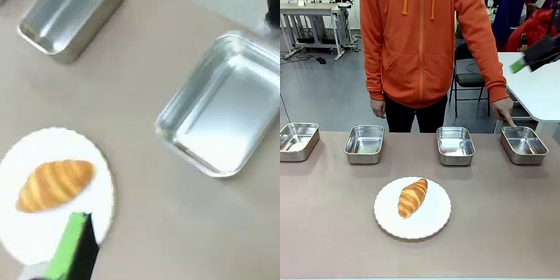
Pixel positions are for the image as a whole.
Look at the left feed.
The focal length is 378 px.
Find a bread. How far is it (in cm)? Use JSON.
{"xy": [57, 183], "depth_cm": 52.0}
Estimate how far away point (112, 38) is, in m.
0.629
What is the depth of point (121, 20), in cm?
63.8
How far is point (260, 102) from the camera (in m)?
0.534
